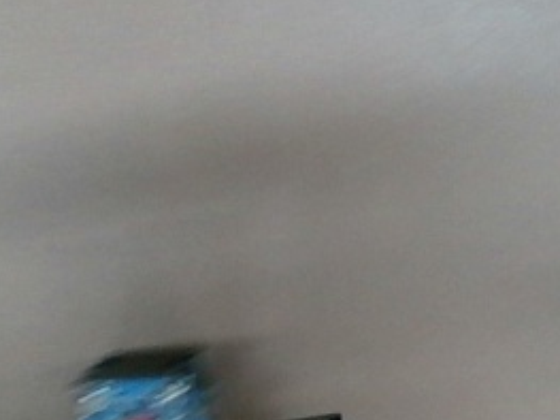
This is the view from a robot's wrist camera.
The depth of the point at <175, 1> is 25 cm.
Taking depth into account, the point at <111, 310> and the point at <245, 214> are 6 cm apart.
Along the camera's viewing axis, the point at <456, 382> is 26 cm out.
